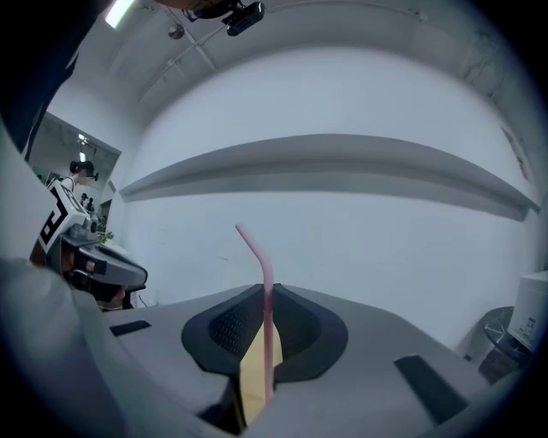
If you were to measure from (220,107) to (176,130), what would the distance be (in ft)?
1.413

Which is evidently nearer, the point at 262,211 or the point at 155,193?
the point at 262,211

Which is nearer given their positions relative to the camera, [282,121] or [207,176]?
[282,121]

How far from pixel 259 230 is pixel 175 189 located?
0.789 m

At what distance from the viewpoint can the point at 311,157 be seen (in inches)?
21.09

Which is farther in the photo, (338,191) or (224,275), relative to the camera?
(224,275)

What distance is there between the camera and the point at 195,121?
693 millimetres

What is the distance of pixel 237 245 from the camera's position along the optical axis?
581mm

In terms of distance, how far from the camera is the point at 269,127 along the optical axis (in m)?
0.464

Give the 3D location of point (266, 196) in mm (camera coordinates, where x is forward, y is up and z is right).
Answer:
(586, 103, -33)

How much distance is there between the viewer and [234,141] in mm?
507

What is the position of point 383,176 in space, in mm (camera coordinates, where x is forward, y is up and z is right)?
(445, 181, 470)

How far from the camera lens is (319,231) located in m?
0.486

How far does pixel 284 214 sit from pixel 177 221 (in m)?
0.727

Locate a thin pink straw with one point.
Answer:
(267, 329)

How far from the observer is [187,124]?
0.726 metres

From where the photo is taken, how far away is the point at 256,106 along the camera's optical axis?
530 millimetres

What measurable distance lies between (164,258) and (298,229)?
0.942 m
